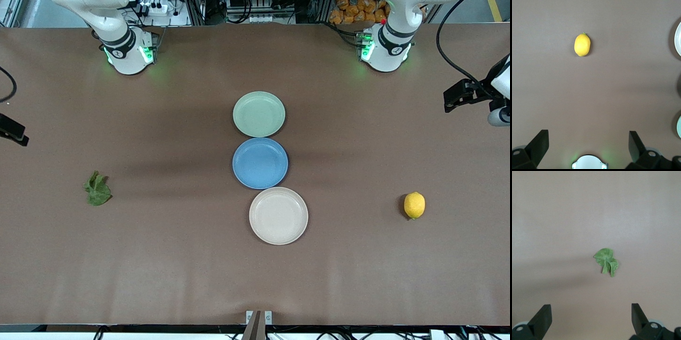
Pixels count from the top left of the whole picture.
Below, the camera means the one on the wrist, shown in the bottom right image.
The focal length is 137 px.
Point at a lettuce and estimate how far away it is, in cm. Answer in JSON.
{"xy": [606, 262], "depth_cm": 58.1}
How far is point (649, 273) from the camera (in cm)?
60.5
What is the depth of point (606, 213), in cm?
57.6
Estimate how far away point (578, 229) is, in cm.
58.3
